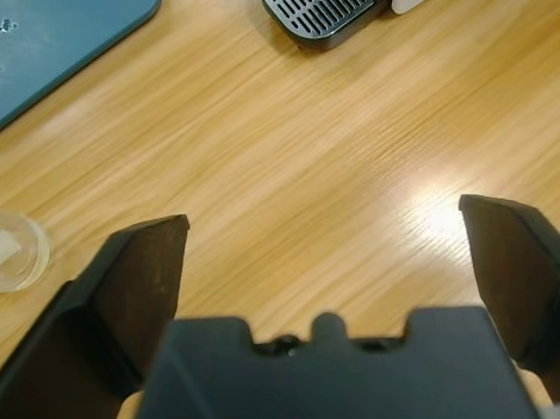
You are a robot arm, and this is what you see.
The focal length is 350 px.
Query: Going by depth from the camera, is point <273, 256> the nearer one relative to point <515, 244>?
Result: no
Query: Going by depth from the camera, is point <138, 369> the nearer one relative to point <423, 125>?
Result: yes
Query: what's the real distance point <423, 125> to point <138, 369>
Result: 304 millimetres
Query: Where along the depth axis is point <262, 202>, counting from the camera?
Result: 316 millimetres
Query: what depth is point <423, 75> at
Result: 325 millimetres
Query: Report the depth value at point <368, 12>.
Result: 315 millimetres
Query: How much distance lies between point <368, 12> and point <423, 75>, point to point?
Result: 73 millimetres
